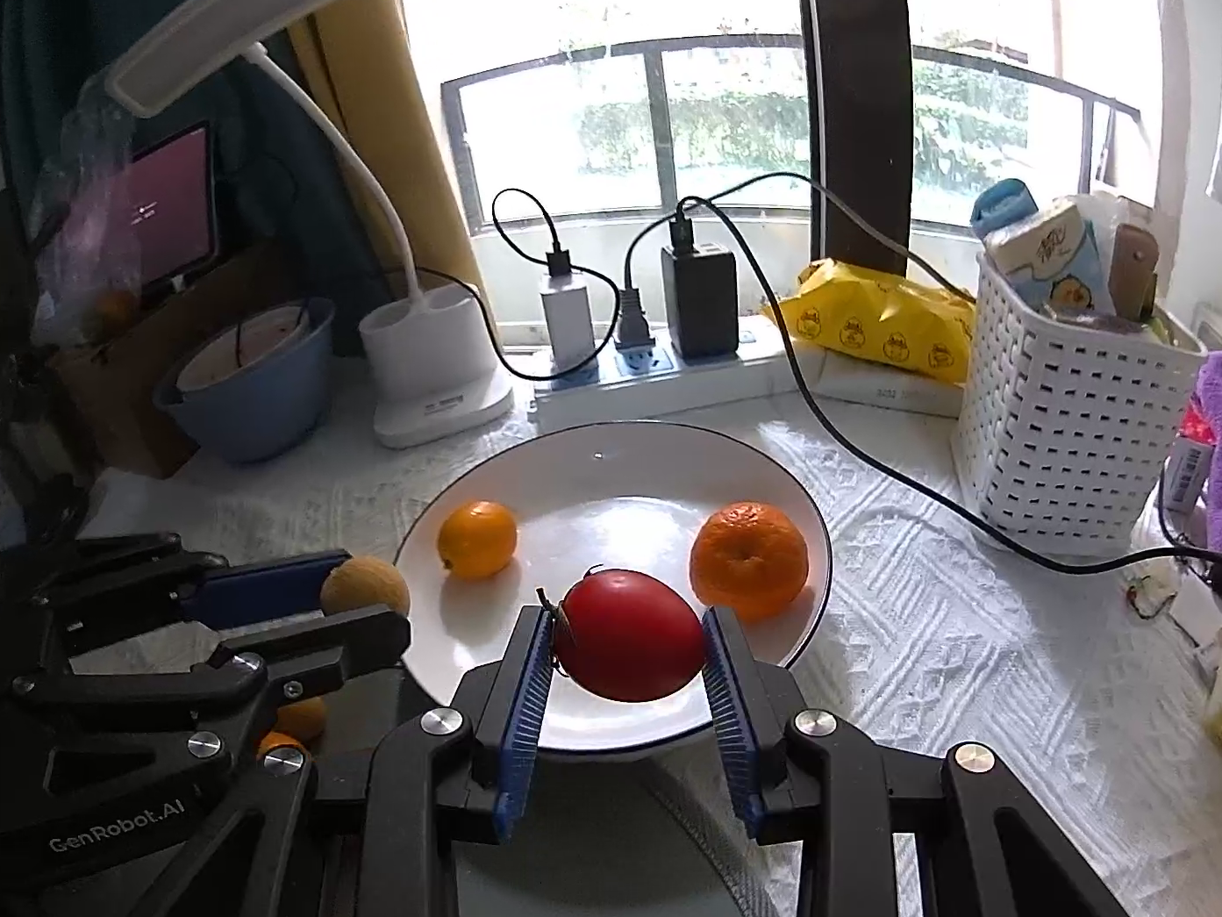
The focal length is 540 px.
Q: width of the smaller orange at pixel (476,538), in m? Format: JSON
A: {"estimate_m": 0.036}
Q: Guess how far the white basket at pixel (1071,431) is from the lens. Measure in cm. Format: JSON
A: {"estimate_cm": 16.1}
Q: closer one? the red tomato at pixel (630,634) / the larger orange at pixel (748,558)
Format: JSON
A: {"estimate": "red tomato"}
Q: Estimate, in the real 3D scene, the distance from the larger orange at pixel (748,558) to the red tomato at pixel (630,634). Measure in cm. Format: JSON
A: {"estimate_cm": 8.5}
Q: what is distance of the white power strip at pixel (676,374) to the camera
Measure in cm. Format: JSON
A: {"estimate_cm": 32.0}
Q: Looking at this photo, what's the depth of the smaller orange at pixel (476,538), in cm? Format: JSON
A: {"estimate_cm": 22.1}
